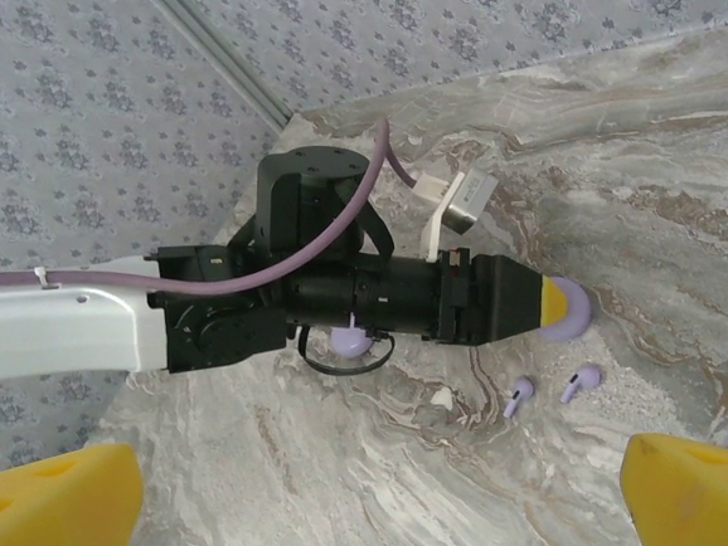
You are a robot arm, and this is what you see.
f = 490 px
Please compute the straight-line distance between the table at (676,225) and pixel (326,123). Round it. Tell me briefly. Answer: It comes to 0.57m.
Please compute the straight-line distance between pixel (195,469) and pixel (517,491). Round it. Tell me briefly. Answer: It comes to 0.36m.
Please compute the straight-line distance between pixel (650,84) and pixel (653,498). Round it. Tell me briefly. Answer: It comes to 0.49m.
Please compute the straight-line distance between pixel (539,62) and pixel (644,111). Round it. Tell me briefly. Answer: It comes to 0.18m.
